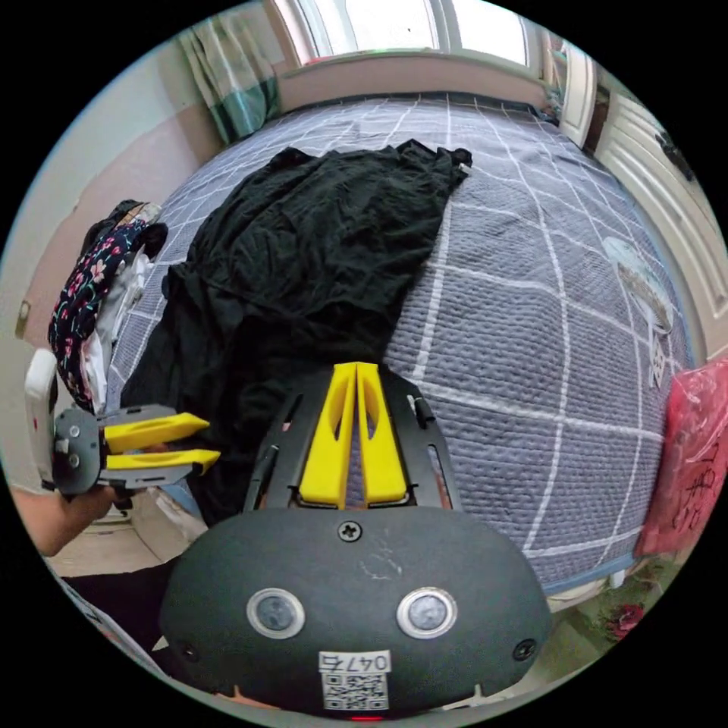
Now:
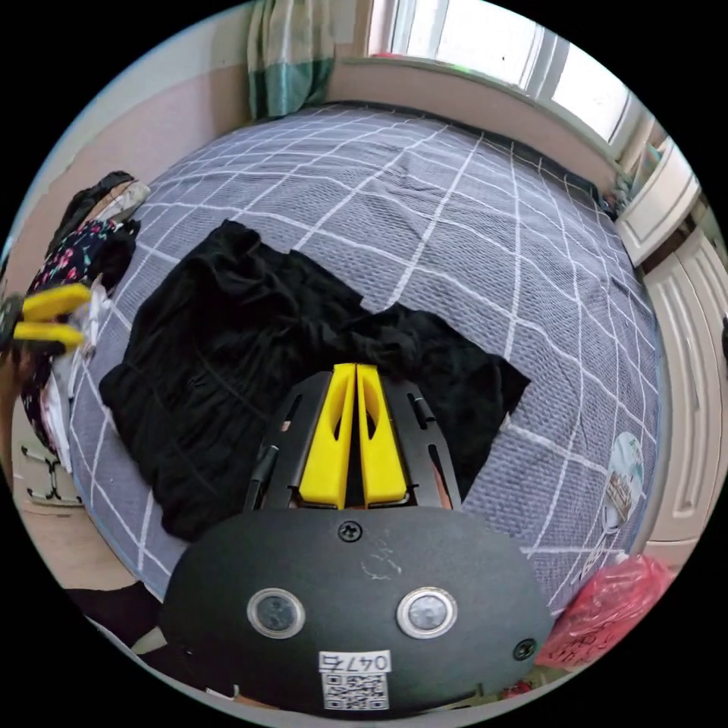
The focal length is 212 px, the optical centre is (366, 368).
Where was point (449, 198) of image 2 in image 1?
[392, 135]
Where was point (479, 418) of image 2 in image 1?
[428, 190]
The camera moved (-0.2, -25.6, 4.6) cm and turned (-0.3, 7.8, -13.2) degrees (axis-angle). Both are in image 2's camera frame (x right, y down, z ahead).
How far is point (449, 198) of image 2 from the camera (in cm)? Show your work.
In image 1: (392, 135)
Lens distortion: too large to triangulate
Depth by eye ≈ 31.6 cm
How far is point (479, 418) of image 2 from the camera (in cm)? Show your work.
In image 1: (428, 190)
Lens distortion: too large to triangulate
Depth by eye ≈ 17.5 cm
